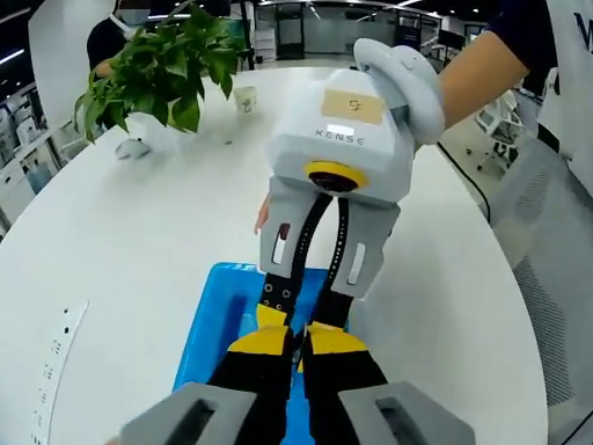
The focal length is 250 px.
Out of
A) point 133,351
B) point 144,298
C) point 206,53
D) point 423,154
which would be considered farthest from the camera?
point 423,154

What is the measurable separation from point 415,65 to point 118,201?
501 millimetres

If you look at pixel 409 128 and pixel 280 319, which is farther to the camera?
pixel 280 319

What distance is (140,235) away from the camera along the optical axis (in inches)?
12.39

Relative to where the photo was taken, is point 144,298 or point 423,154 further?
point 423,154

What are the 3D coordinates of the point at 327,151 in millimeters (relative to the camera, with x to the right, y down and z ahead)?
(12, -28, 93)

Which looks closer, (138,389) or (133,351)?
(138,389)

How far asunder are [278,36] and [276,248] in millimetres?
6740

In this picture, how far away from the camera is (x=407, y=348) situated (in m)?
0.194

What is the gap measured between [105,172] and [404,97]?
674mm

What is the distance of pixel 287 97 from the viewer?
77.4cm

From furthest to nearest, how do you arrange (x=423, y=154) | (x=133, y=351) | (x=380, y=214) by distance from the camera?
(x=423, y=154) → (x=133, y=351) → (x=380, y=214)

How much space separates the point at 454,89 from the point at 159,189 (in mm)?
469

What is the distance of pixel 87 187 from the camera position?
17.30 inches

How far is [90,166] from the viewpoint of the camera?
52.8cm

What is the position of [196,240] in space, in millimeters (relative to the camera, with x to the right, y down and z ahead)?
(-134, 24, 308)

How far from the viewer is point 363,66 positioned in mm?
104

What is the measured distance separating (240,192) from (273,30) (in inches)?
258.42

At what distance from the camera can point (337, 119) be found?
0.091m

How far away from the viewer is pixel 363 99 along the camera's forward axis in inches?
3.64

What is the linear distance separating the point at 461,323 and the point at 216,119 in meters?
0.733

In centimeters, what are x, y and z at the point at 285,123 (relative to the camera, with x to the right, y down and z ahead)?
(-0.4, -4.1, 9.5)

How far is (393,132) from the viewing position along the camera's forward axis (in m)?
0.089
